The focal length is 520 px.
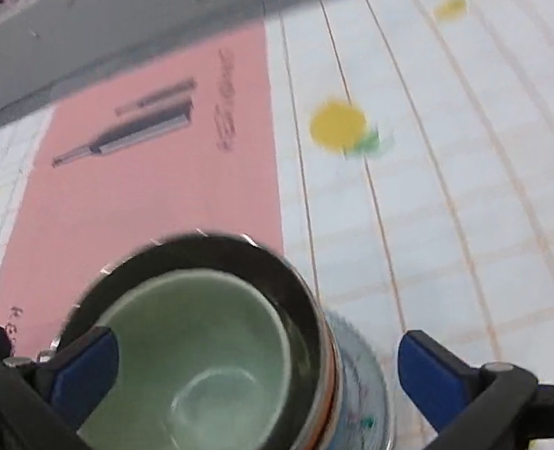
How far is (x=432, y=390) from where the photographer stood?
116mm

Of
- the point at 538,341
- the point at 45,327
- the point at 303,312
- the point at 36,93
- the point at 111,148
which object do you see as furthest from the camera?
the point at 36,93

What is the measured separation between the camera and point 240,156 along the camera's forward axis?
44.1 cm

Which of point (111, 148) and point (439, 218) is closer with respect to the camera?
point (439, 218)

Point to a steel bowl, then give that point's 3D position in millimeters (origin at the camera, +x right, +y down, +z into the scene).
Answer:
(268, 273), at (-3, 19, 208)

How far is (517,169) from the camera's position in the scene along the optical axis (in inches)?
13.22

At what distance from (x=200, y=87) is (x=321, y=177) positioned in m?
0.207

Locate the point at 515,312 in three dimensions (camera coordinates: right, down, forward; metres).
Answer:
(0.136, 0.051, 0.277)

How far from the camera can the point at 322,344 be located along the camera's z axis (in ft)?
0.599

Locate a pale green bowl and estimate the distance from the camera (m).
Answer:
(198, 371), 0.220 m

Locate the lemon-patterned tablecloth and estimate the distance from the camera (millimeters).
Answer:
[549,231], 299 millimeters

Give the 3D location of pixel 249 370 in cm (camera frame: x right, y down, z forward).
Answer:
(-1.1, 5.9, 20.9)

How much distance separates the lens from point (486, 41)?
1.401 ft

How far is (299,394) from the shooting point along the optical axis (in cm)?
17.6

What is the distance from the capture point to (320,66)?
1.585ft

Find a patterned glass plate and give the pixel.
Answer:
(370, 413)

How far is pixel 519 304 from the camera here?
0.916 feet

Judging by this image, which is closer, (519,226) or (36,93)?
(519,226)

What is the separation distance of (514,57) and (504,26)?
0.050 m

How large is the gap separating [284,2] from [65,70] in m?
0.768
